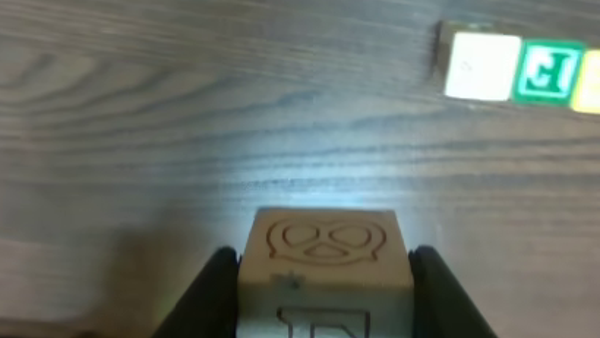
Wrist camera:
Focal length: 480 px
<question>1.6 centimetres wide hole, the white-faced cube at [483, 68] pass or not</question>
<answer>no</answer>
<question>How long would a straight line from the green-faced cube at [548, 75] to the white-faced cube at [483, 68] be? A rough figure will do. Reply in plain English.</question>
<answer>Estimated: 3 centimetres.</answer>
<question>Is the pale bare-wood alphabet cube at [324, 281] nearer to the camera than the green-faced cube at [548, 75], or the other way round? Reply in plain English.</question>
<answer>The pale bare-wood alphabet cube is closest.</answer>
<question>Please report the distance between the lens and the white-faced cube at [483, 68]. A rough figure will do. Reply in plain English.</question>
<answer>It's about 22 centimetres away.</answer>
